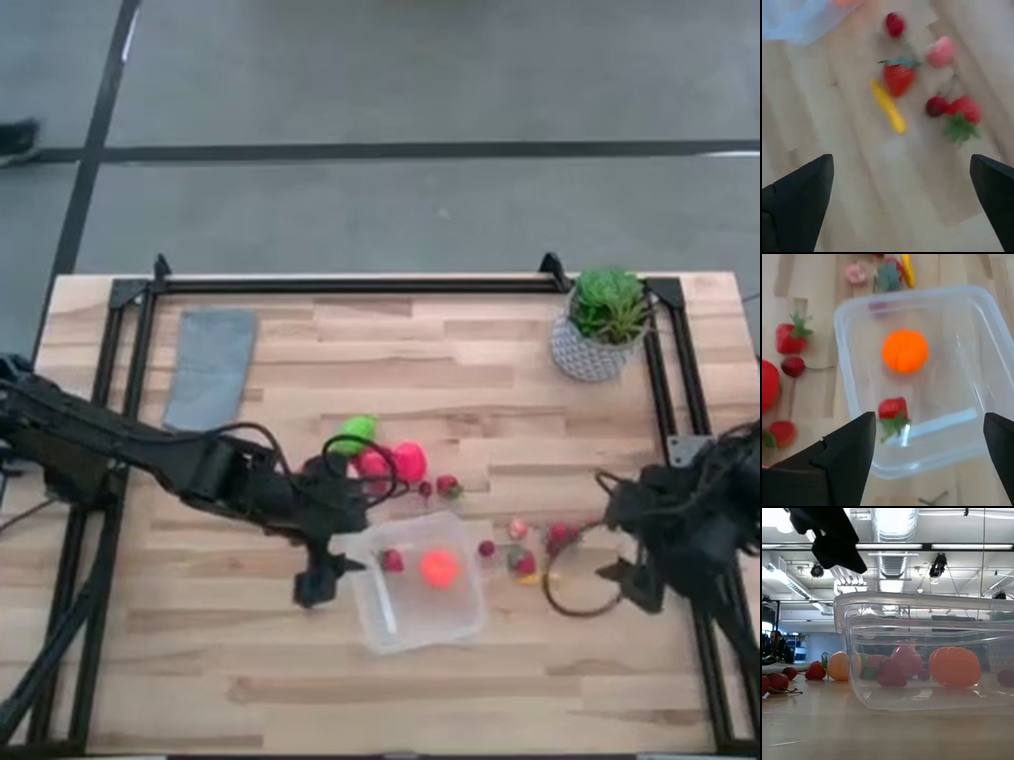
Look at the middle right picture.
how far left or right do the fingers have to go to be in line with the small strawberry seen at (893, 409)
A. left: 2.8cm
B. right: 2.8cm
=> A
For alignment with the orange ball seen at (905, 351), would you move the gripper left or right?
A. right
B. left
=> B
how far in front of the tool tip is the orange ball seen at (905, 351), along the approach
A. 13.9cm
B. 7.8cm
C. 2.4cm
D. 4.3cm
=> A
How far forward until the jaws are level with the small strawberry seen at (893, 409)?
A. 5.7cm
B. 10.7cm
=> B
